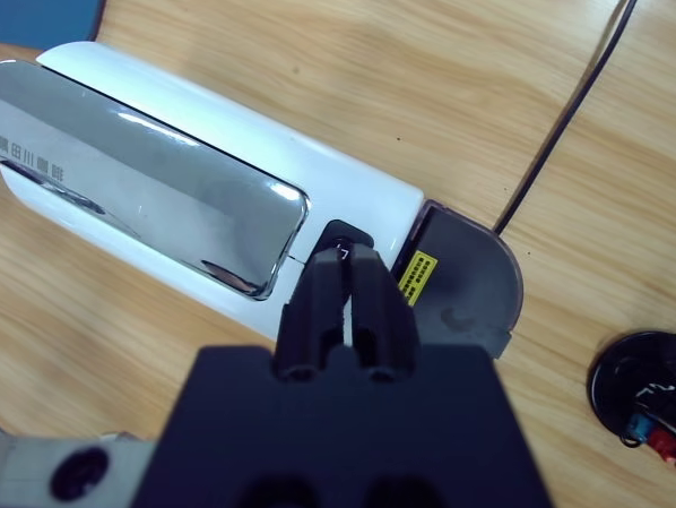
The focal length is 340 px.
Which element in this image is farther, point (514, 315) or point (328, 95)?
point (328, 95)

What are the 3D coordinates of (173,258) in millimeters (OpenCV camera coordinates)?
(-72, 2, 148)

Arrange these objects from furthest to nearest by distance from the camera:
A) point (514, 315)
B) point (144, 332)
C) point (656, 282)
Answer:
point (144, 332), point (656, 282), point (514, 315)

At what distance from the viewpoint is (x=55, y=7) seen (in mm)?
388

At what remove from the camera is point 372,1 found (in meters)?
0.34

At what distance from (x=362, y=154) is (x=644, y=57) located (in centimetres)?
27.8

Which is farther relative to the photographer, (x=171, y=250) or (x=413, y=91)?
(x=413, y=91)

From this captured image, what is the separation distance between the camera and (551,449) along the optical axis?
332 millimetres

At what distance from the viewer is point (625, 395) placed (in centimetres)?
30.6

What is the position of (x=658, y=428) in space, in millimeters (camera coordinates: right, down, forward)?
(271, 147, 266)

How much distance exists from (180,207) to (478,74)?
1.037ft

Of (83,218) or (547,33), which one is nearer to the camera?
(83,218)

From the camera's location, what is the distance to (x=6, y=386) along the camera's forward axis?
16.75 inches

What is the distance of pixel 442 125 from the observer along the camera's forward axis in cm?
33.6

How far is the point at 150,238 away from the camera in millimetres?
147

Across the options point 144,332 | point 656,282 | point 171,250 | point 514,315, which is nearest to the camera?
point 171,250

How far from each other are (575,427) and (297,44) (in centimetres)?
48.2

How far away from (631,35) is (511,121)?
0.13 metres

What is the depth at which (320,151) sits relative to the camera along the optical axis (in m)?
0.15

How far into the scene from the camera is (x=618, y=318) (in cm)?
31.9

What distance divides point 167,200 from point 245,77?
275mm

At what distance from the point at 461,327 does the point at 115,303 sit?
39.5cm

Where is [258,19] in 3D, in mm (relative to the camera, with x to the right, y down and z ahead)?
(-83, -243, 357)
